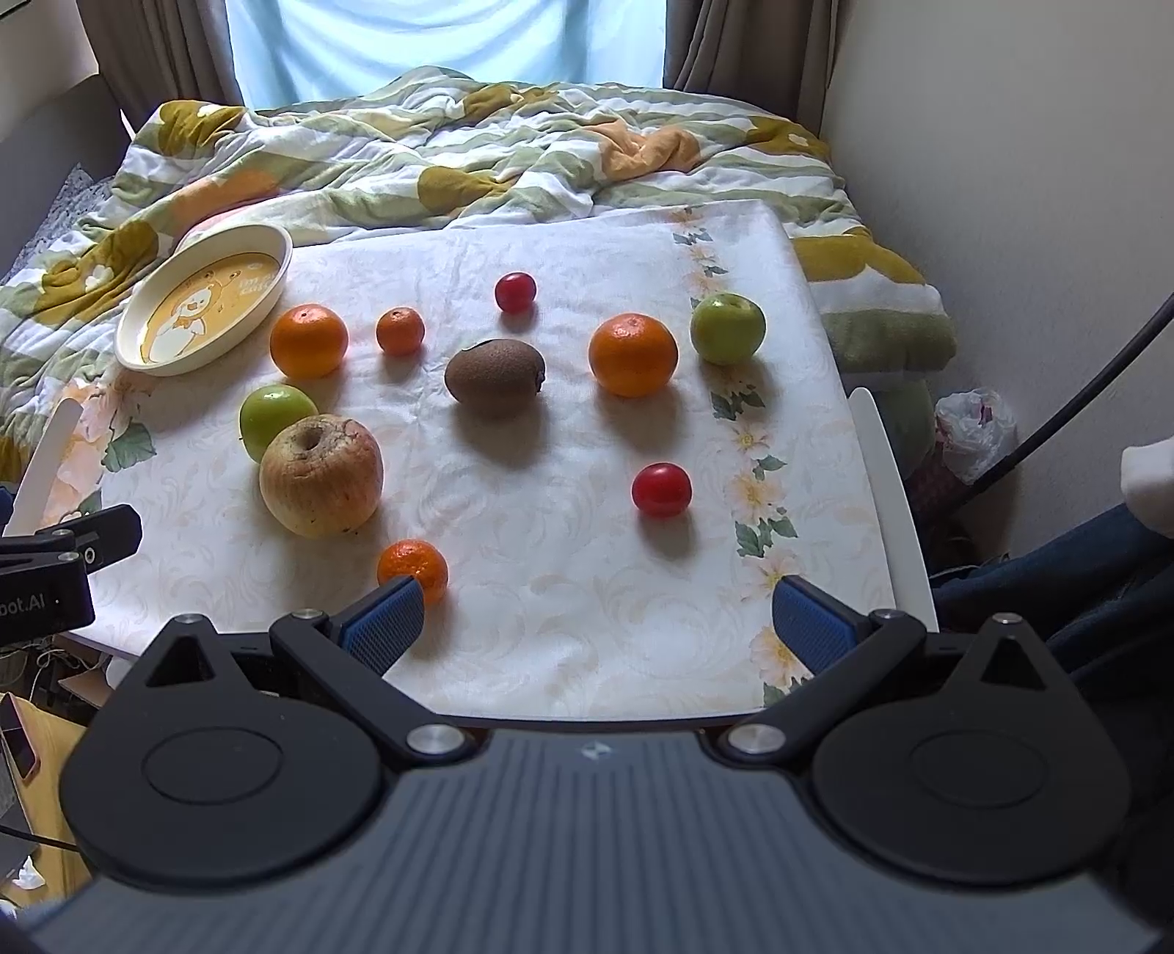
more remote of the yellow-patterned plate and the kiwi ... the yellow-patterned plate
width of the kiwi in scene ... 2.4 inches
camera depth of the green apple at (727,329) ... 13.6 inches
the green apple at (727,329) - width ... 2.0 inches
